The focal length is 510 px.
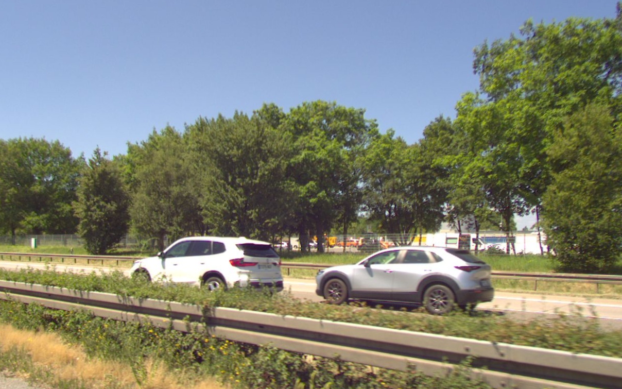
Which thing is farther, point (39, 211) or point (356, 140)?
point (39, 211)

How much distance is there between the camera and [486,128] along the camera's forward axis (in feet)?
136

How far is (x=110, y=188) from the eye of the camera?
43.3 m

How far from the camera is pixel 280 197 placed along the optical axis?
114 feet

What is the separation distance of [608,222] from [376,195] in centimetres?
3158

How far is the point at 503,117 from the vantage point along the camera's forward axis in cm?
3404

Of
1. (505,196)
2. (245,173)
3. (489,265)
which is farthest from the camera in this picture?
(505,196)

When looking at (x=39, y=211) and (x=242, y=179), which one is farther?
(x=39, y=211)

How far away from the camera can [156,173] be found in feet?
131

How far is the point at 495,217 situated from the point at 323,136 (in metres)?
15.7

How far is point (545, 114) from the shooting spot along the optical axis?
31.9 meters

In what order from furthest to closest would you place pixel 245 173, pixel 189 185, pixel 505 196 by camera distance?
1. pixel 505 196
2. pixel 189 185
3. pixel 245 173

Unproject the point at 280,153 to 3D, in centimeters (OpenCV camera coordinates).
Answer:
(-210, -268, 3466)

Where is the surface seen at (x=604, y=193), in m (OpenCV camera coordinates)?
(12.18, 0.02, 23.07)

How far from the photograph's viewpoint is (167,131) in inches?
2327

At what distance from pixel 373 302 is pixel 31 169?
79.6 m

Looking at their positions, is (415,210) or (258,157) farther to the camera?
(415,210)

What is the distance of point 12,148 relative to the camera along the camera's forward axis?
74.5m

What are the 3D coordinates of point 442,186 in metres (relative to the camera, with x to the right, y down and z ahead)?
(10.90, -0.62, 44.81)

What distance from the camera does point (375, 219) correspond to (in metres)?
57.4

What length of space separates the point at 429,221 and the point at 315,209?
41.4ft

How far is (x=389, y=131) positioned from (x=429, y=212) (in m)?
9.48

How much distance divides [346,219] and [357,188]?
509 cm
